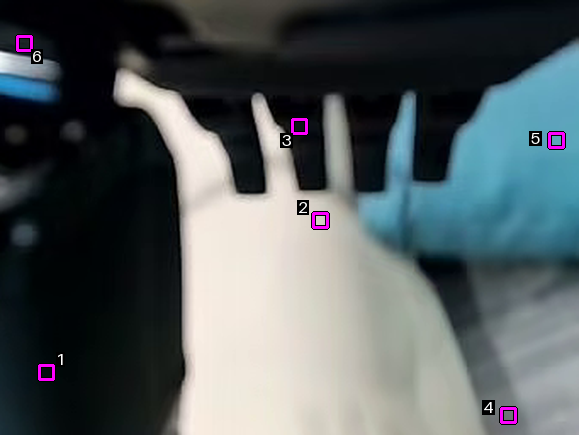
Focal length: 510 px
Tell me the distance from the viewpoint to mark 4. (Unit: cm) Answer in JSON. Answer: {"answer_cm": 57.2}
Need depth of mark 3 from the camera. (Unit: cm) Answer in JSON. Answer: {"answer_cm": 11.1}
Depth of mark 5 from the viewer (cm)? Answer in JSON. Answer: {"answer_cm": 50.9}
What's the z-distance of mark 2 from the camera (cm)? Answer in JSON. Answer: {"answer_cm": 45.0}
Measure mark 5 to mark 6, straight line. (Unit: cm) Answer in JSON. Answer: {"answer_cm": 54.2}
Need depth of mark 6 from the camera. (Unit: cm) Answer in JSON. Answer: {"answer_cm": 7.2}
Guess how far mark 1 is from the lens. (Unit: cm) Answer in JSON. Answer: {"answer_cm": 8.4}
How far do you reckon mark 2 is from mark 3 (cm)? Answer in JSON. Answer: {"answer_cm": 34.1}
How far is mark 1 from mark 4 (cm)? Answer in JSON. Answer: {"answer_cm": 60.1}
